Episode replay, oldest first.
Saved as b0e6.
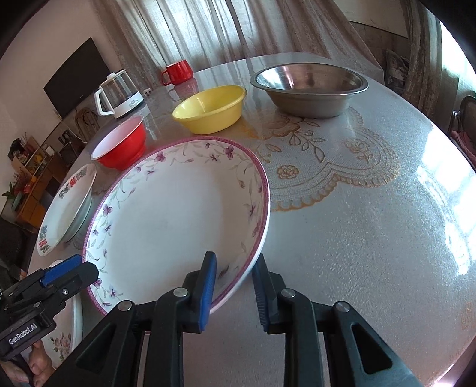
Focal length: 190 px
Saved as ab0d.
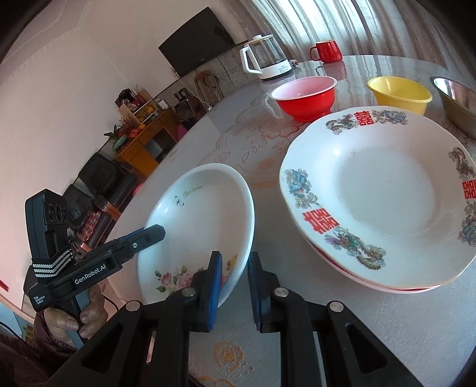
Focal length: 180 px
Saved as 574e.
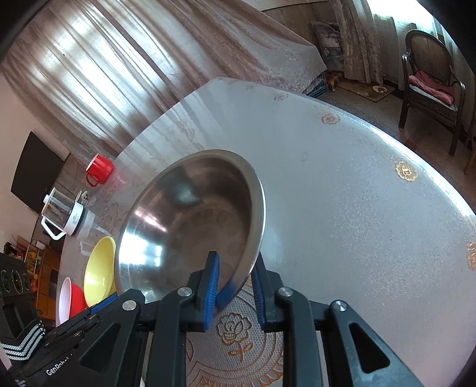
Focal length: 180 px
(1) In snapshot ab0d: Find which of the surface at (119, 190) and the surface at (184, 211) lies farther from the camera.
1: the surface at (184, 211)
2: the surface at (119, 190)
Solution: 2
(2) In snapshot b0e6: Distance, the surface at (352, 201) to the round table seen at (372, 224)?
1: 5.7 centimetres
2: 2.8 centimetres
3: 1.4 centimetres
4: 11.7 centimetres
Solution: 2
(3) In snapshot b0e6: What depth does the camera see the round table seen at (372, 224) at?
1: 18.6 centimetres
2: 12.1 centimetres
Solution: 2
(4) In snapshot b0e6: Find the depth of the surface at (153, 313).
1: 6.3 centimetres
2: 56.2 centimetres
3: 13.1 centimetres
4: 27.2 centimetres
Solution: 1
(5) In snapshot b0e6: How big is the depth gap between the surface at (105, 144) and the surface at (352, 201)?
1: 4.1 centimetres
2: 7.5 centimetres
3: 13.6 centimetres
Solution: 3
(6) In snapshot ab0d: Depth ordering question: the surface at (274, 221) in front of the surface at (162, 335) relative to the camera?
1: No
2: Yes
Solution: 1
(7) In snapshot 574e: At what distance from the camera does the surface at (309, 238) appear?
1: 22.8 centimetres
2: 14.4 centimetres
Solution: 2
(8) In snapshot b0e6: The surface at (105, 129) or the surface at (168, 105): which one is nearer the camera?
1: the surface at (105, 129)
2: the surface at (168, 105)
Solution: 2
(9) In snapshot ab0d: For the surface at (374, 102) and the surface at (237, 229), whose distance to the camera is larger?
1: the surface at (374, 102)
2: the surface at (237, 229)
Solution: 1
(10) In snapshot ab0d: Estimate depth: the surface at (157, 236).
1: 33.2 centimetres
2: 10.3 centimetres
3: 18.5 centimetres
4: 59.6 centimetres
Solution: 3
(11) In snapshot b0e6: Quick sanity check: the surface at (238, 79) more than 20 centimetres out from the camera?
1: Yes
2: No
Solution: 1
